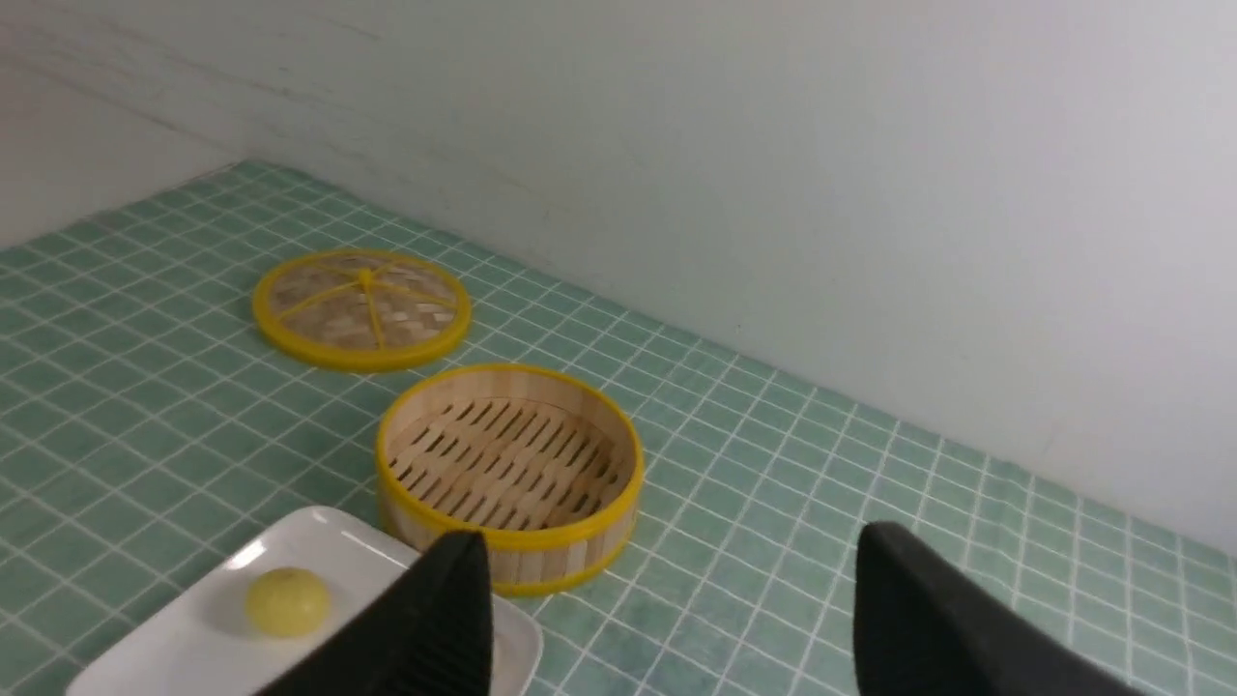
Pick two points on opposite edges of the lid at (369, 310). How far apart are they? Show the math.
Real span ≈ 22.1 cm
Edges: (254, 310), (470, 310)
Span in the image = 470 - 254 = 216 px
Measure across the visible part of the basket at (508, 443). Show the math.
Real span ≈ 23.3 cm
Edges: (391, 407), (629, 535)
Span in the image = sqrt((629 - 391)^2 + (535 - 407)^2) = 270 px
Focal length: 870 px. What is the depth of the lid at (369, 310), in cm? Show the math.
Distance from the camera = focal length * real span / span in the image = 870 * 22.1 / 216 = 89.0 cm
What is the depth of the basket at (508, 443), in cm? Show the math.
Distance from the camera = focal length * real span / span in the image = 870 * 23.3 / 270 = 75.1 cm
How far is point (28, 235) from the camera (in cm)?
99.8
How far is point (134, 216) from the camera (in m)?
1.073
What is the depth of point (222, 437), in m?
0.782
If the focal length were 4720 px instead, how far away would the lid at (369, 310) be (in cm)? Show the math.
Distance from the camera = focal length * real span / span in the image = 4720 * 22.1 / 216 = 482.9 cm
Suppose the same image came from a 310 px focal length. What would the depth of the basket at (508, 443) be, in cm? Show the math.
Distance from the camera = focal length * real span / span in the image = 310 * 23.3 / 270 = 26.8 cm
